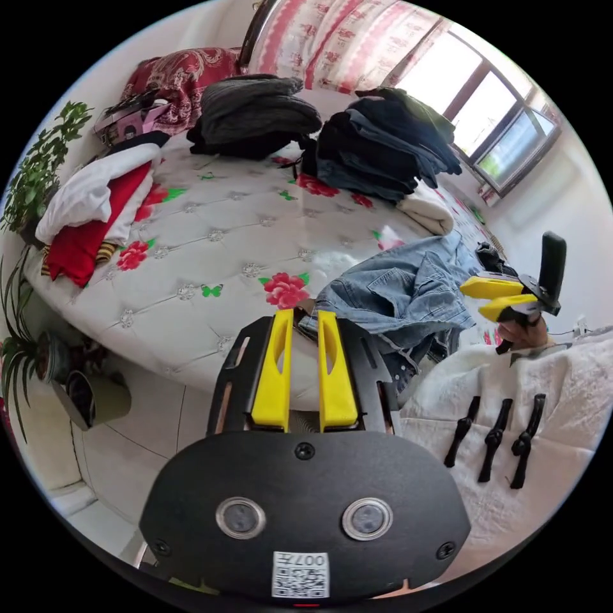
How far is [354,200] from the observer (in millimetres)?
545

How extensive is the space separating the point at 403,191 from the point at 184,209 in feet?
2.439

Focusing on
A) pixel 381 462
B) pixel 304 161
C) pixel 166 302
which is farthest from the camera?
pixel 304 161

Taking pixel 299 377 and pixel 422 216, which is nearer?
pixel 299 377

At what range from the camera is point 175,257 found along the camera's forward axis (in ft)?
0.972

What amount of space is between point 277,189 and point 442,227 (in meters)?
0.690

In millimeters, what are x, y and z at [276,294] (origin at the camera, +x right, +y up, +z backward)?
(-63, 32, -329)

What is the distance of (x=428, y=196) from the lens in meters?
0.599

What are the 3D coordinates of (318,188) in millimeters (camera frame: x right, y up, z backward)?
(29, 413, -518)

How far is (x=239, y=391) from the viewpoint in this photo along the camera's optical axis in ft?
0.226

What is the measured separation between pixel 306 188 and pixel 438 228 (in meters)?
0.588

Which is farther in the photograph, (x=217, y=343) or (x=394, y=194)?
(x=394, y=194)

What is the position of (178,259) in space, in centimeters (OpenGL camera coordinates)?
(-26.5, 10.5, -29.6)

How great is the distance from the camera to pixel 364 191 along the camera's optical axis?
1.880 ft

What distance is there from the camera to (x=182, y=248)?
308 mm

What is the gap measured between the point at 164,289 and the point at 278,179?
1.537ft

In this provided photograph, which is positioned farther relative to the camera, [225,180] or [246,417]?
[225,180]

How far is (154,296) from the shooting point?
254mm

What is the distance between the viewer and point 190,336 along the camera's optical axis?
255 millimetres

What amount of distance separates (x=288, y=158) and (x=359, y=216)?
0.400 metres

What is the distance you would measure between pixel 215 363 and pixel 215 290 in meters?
0.129

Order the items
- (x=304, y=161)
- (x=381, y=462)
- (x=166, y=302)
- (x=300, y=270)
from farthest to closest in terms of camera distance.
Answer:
(x=304, y=161) > (x=300, y=270) > (x=166, y=302) > (x=381, y=462)

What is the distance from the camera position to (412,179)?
47.9 centimetres
